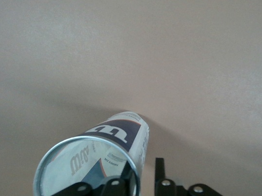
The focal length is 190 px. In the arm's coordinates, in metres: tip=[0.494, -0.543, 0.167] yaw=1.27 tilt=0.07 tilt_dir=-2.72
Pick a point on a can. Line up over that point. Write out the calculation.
Can: pixel (97, 161)
Where the gripper would land: (156, 136)
Error right in the picture ≈ -0.058 m
Error up in the picture ≈ 0.000 m
Picture right, in the arm's axes = (cos(yaw), sin(yaw)) = (cos(1.27), sin(1.27)) = (0.296, 0.955)
Picture up, in the arm's axes = (-sin(yaw), cos(yaw)) = (-0.955, 0.296)
Move = error right · picture right + error up · picture up = -0.058 · (0.296, 0.955) + 0.000 · (-0.955, 0.296) = (-0.017, -0.055) m
Target = tip + move = (0.494, -0.543) + (-0.017, -0.055) = (0.477, -0.598) m
Length of the move = √((-0.017)² + (-0.055)²) = 0.058 m
Lined up to begin with (within 0.02 m)? 0.058 ≥ 0.02, so no
